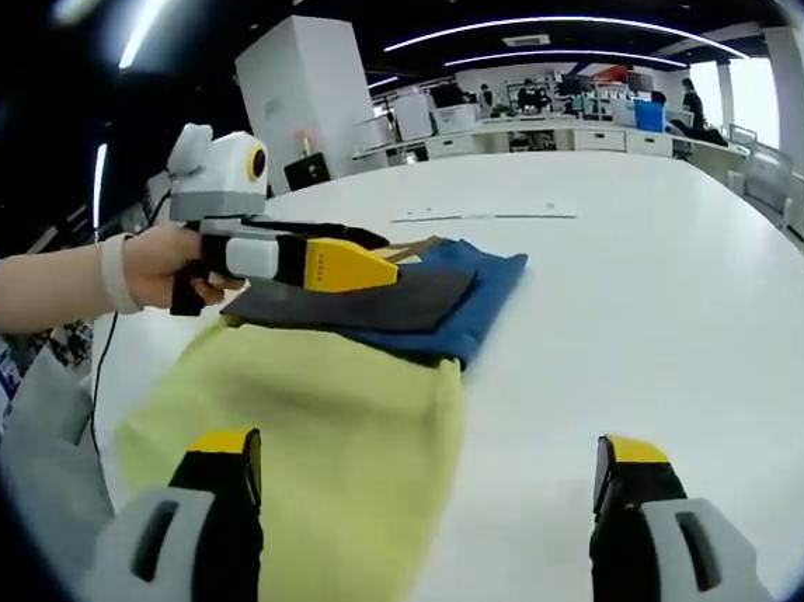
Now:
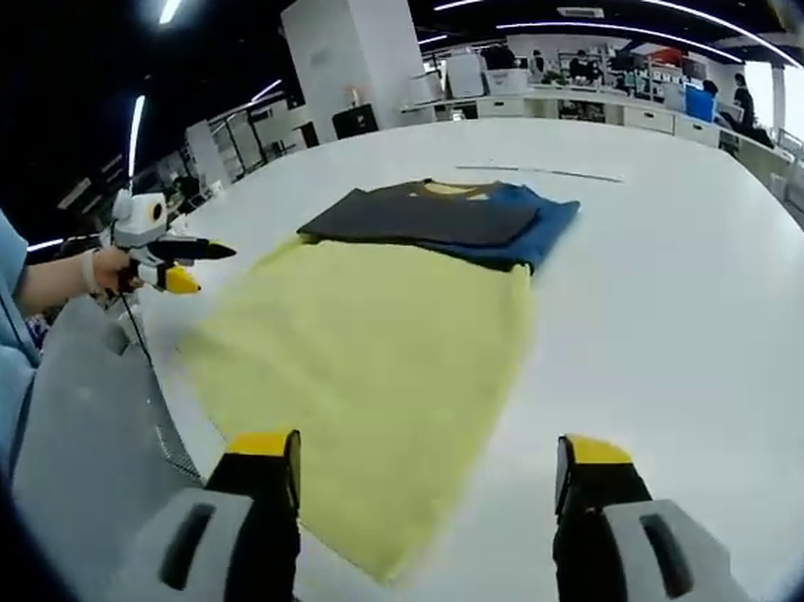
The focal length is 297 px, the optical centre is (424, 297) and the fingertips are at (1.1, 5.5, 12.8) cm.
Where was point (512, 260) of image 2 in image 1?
[438, 353]
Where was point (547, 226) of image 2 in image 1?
[487, 294]
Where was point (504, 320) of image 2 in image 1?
[429, 432]
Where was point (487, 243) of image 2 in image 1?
[411, 329]
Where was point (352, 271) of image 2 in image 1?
[272, 363]
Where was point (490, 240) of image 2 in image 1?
[414, 325]
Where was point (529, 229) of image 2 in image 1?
[464, 302]
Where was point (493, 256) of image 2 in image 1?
[416, 347]
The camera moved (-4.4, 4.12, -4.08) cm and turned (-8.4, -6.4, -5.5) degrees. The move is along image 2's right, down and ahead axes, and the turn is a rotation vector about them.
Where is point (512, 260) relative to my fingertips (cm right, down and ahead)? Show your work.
Same point in image 1: (438, 353)
Lens distortion: small
With the camera's turn undone = (438, 353) rotated by (8.4, 6.4, 5.5) degrees = (468, 312)
Parallax in y = 312 − 260 = 52 px
Pixels from centre = 312 − 297 = 15 px
Depth = (focal length × move down − pixels from centre × move ahead) / parallax = (297 × 4.12 − 15 × (-4.08)) / 52 = (1223.64 − (-61.2)) / 52 = 1284.84 / 52 = 24.7 cm
Right of the camera ≈ 7.6 cm
Down from the camera ≈ -3.2 cm
Offset = (right, down, depth) − fingertips = (7.6, -3.2, 24.7) − (1.1, 5.5, 12.8) = (6.5, -8.7, 11.9) cm
Between the fingers? no
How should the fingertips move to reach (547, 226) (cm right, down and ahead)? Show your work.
Same point in image 1: (487, 294)
Lens distortion: too large to triangulate
Estimated depth ≈ 27.6 cm
Right of the camera ≈ 12.5 cm
Down from the camera ≈ -7.2 cm
Offset = (right, down, depth) − fingertips = (12.5, -7.2, 27.6) − (1.1, 5.5, 12.8) = (11.4, -12.7, 14.8) cm
Between the fingers? no
